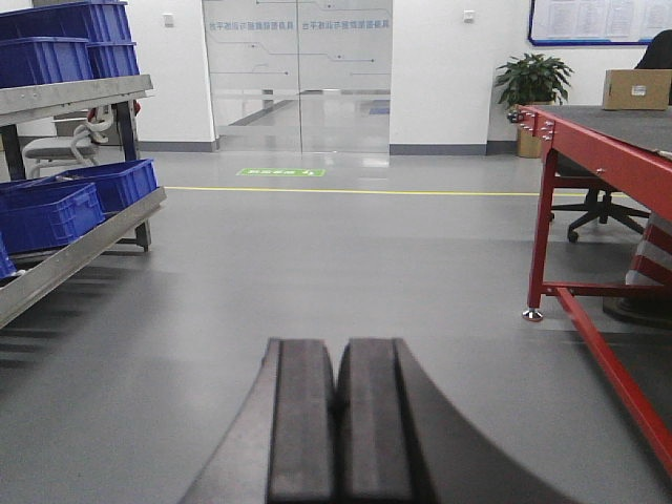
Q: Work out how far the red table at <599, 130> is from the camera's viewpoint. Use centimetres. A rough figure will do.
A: 156 cm
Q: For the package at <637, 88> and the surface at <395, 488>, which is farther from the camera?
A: The package at <637, 88>
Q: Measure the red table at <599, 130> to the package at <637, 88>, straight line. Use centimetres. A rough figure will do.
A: 68 cm
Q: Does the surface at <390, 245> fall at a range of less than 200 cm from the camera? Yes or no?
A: No
